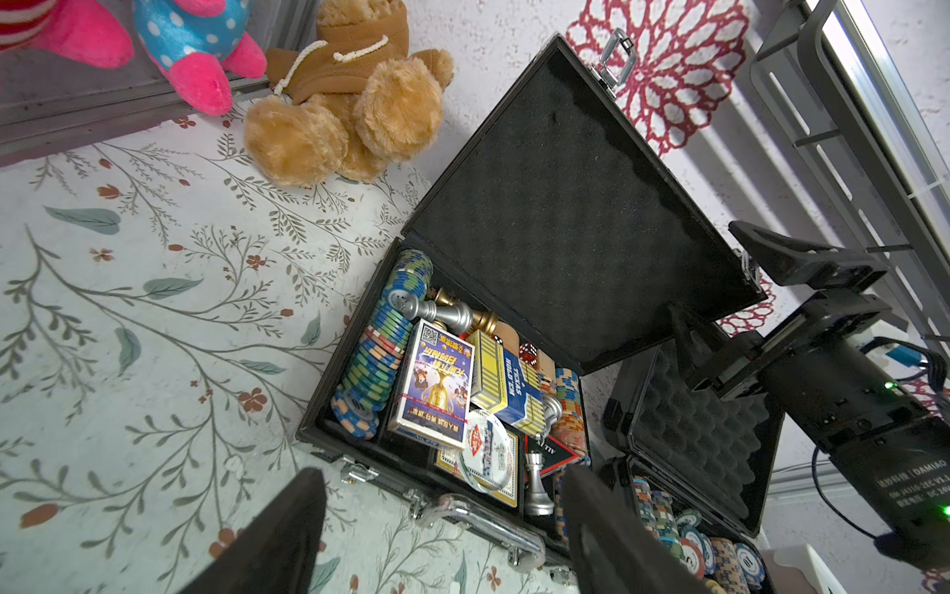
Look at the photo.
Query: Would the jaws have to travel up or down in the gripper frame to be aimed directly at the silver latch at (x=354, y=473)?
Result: down
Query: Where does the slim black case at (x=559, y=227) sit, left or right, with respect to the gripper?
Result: right
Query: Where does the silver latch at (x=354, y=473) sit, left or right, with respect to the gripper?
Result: left
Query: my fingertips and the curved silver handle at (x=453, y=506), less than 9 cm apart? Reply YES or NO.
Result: NO
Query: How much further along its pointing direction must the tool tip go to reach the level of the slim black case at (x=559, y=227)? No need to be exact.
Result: ~24 cm
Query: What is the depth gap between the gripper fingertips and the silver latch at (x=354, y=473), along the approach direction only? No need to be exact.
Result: ~7 cm
